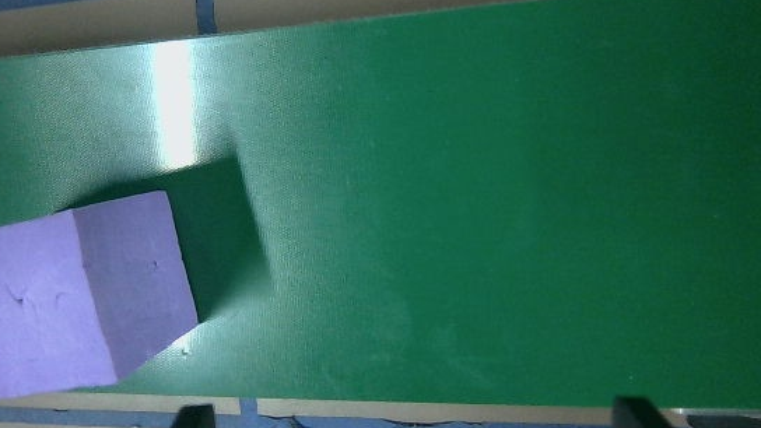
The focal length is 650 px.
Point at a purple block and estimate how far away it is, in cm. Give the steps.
Position in the image: (66, 294)
Edges: (52, 216), (91, 386)
Size in pixels = sqrt((91 - 52)**2 + (386 - 216)**2) = 174 px
Real size ~ 6.0 cm
Distance = focal length * real size / size in pixels = 650 * 6.0 / 174 = 22.4 cm
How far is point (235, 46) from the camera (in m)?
0.251
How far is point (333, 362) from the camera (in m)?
0.259
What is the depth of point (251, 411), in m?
0.356
